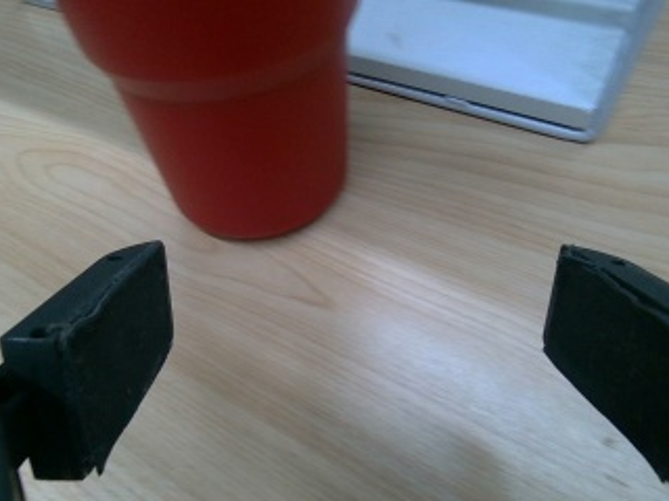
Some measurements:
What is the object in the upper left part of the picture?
A red cup or pot
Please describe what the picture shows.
The picture shows a red tapered container and part of a pale, grey-edged object on a wooden surface, with two dark gripper fingers at the left and right edges.
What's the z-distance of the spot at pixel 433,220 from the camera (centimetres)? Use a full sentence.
From the viewpoint of this photo, the spot at pixel 433,220 is 17.1 cm away.
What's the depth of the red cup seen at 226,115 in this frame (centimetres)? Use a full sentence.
The distance between the camera and the red cup seen at 226,115 comes out to 12.5 cm.
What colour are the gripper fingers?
The gripper fingers are black.
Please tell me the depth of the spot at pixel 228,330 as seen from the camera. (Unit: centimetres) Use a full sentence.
The camera sees the spot at pixel 228,330 at a depth of 14.7 cm.
